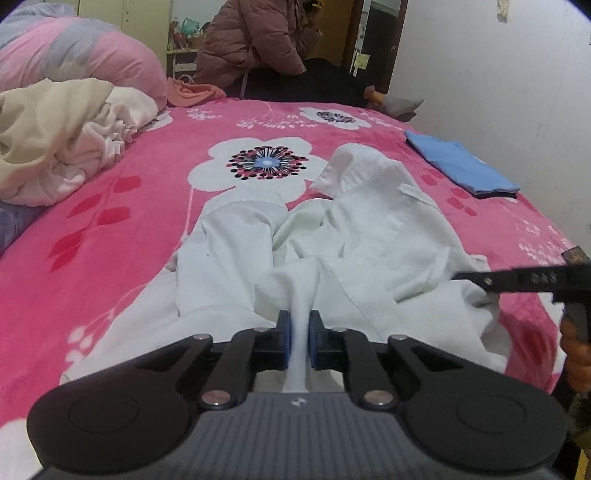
Looking through the camera, the surface at (222, 269) is about 8 in away.
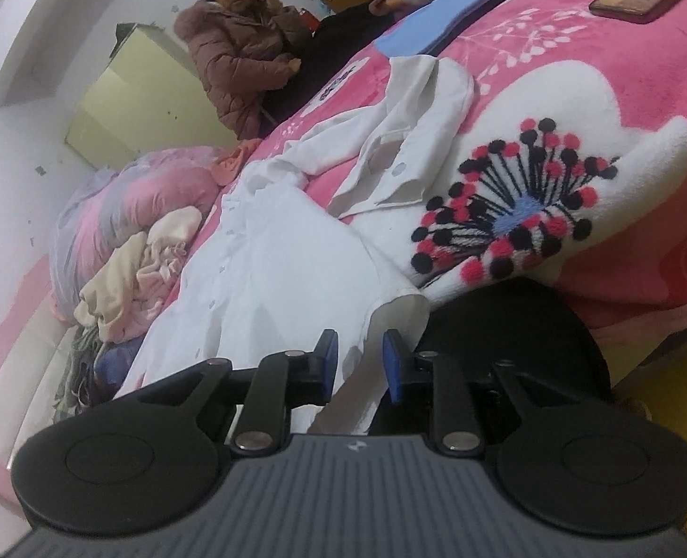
Looking through the camera, the surface at (536, 213) is about 6 in away.
